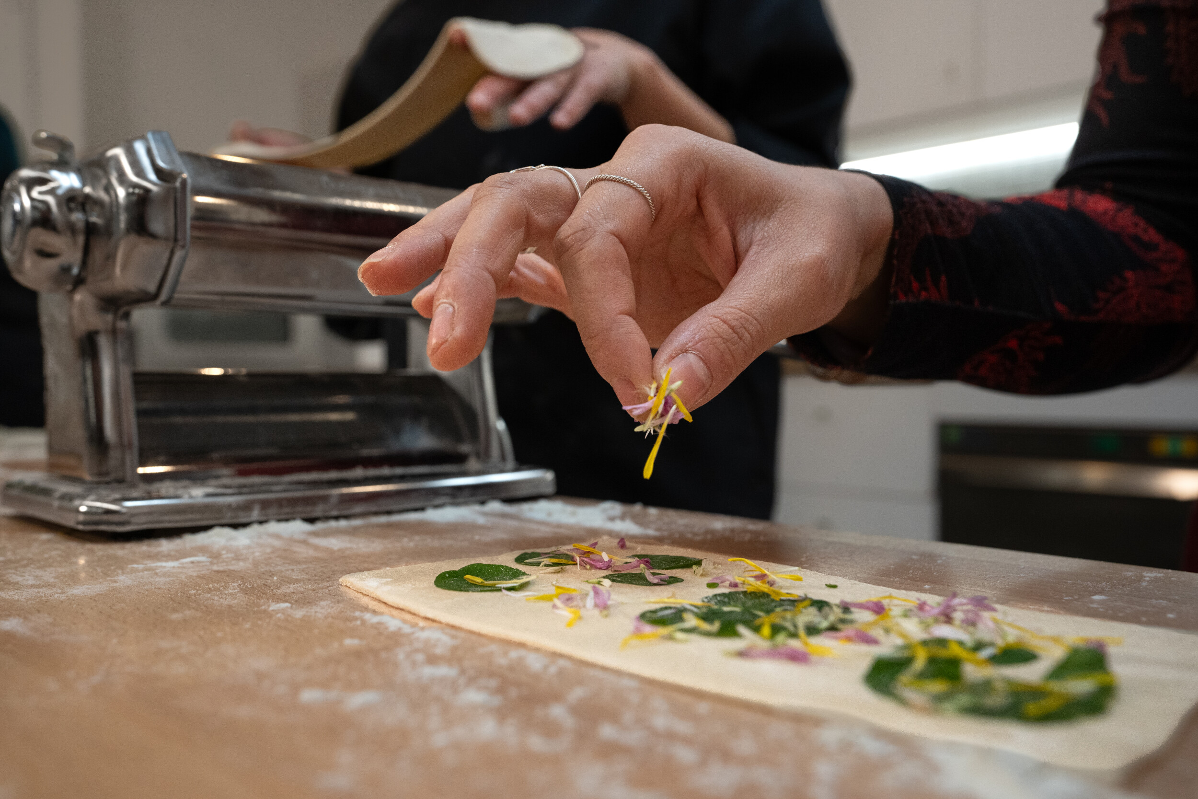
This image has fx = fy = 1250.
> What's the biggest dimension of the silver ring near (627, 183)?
Roughly 0.7 in.
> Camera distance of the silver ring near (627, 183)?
Estimated at 13.4 in.
